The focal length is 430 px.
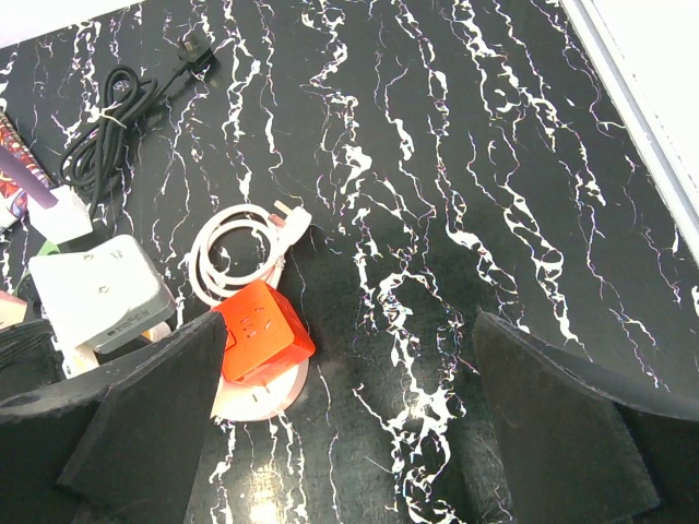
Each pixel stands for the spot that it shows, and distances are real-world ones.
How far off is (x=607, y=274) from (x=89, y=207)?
550mm

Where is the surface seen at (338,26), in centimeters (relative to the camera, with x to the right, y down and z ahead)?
(-1.9, -29.2, 51.7)

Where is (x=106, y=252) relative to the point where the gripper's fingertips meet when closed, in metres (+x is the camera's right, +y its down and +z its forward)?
(-0.110, -0.026, 0.043)

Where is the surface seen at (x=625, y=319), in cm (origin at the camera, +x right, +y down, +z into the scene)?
(22.7, 4.4, 35.5)

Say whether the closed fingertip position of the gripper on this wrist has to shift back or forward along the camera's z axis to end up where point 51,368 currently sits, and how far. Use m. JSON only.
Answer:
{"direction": "forward", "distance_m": 0.071}

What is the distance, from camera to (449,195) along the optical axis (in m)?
0.42

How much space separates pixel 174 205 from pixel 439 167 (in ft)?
0.96

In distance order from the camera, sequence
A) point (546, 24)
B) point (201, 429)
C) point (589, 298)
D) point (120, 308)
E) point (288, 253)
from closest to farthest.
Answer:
point (201, 429) < point (120, 308) < point (589, 298) < point (288, 253) < point (546, 24)

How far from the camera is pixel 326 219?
435 mm

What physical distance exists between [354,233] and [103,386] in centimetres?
35.1

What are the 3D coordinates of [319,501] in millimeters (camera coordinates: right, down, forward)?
(-29, 196, 354)

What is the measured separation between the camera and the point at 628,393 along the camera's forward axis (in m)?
0.08

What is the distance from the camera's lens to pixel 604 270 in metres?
0.37

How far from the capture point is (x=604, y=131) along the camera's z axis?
0.41m

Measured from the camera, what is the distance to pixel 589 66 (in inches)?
17.18

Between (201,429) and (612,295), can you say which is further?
(612,295)

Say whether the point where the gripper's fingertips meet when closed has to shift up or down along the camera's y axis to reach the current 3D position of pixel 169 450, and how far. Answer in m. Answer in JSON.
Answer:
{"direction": "down", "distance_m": 0.025}

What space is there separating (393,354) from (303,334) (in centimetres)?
8.4

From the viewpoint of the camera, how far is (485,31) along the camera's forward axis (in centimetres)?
47.4

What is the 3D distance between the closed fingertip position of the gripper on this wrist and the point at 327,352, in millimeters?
251

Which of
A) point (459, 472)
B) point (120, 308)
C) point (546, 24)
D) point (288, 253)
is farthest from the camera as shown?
point (546, 24)

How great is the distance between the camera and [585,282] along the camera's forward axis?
37.0 centimetres

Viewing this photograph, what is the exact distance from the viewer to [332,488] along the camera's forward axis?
0.35 m

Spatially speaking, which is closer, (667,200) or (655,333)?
(655,333)

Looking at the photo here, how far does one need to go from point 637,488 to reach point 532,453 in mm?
38

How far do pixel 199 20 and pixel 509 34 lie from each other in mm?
398
